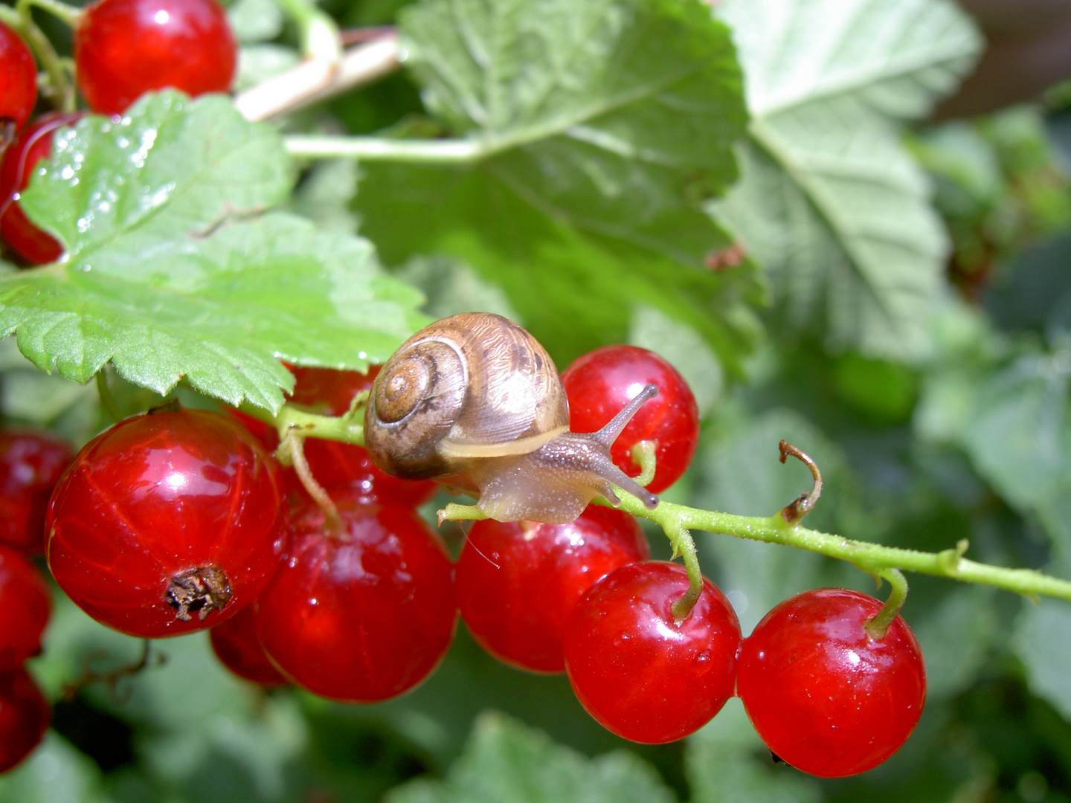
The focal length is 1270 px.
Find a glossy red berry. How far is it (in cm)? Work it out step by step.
Location: (167, 523)
Edges: (56, 579), (277, 468)
Size in pixels = √((277 − 56)² + (579 − 468)²) = 247 px
Physical size ≈ 1.1 cm
Distance = focal length × physical size ÷ size in pixels = 1270 × 1.1 ÷ 247 = 5.7 cm
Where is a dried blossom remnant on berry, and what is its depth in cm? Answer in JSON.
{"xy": [198, 592], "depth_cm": 5.5}
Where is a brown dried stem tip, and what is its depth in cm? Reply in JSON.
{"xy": [111, 673], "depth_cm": 6.5}
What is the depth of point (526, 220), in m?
0.09
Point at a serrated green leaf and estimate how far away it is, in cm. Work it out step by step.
Location: (155, 181)
Edges: (28, 215), (281, 145)
Size in pixels = √((281 − 28)² + (215 − 145)²) = 263 px
Physical size ≈ 1.4 cm
Distance = focal length × physical size ÷ size in pixels = 1270 × 1.4 ÷ 263 = 6.8 cm
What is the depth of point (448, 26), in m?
0.09
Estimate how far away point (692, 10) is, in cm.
7.6
